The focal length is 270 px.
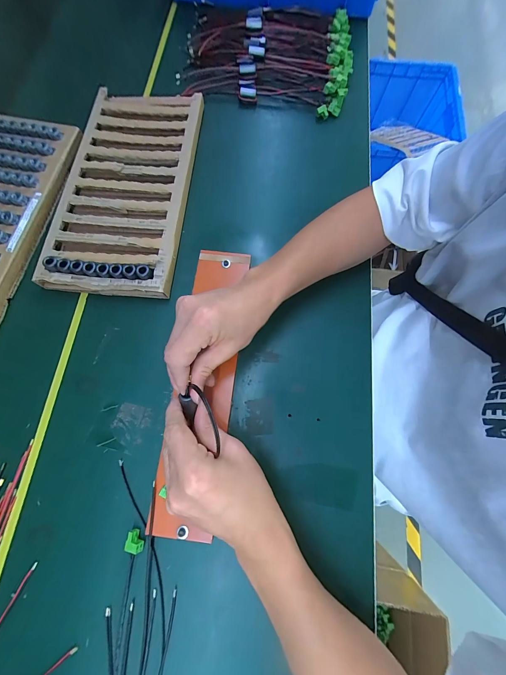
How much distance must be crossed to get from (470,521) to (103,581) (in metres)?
0.357

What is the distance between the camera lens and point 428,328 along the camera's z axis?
33.3 centimetres

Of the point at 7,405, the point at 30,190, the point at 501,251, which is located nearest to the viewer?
the point at 501,251

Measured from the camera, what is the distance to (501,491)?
19.2 centimetres

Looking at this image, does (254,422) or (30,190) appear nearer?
(254,422)

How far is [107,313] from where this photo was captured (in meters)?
0.369

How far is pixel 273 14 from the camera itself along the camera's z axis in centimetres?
47.6

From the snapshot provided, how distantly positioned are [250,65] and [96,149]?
11.77 inches

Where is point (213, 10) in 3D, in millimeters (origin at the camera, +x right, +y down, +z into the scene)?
(-75, -626, 502)

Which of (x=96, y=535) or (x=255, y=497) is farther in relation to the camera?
(x=96, y=535)

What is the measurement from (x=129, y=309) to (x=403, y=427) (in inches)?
15.17

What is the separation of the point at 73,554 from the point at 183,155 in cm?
53.4

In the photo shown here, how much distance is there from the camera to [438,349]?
301 mm

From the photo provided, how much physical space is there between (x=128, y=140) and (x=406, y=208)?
428 millimetres

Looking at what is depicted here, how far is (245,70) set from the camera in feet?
1.493

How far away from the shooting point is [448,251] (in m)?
0.274

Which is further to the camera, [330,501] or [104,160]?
[104,160]

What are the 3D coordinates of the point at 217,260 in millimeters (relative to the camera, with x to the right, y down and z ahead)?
(-49, -108, 378)

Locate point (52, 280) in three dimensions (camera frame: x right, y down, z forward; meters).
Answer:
(-0.265, -0.075, 0.357)

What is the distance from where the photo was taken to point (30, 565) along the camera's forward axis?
0.294 metres

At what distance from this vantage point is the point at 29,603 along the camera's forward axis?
0.933 ft

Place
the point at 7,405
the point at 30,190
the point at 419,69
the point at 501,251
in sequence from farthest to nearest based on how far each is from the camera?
the point at 419,69 > the point at 30,190 > the point at 7,405 > the point at 501,251

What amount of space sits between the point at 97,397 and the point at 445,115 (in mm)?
1233
